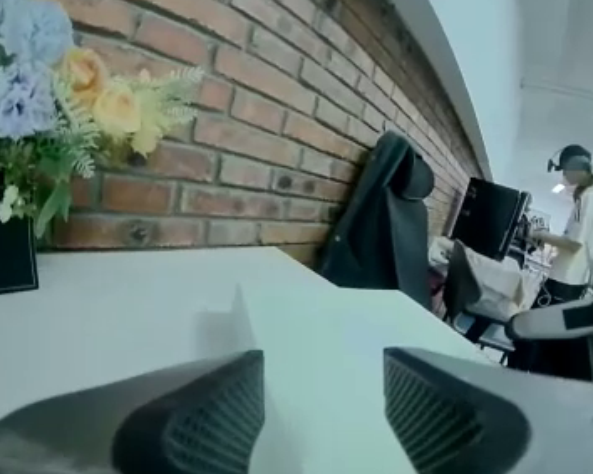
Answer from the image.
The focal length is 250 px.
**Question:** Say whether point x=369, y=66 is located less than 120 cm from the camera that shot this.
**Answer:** yes

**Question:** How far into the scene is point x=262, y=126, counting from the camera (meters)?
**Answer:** 0.433 m

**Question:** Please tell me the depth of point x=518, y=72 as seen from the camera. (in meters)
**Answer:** 1.581 m

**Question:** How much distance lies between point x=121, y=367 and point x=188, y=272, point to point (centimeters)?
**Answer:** 19.0 cm

